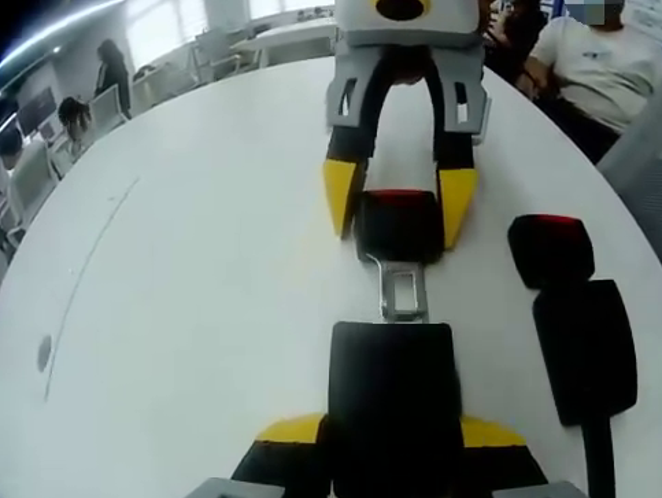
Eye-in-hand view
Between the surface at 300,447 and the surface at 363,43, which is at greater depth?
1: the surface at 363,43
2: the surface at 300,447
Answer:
1
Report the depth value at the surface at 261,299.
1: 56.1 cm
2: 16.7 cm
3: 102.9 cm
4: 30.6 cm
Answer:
2
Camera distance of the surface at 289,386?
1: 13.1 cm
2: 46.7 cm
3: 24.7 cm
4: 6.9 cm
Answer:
1
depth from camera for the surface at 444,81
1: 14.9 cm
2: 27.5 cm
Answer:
1
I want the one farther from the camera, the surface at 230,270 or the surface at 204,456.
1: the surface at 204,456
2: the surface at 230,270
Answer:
2
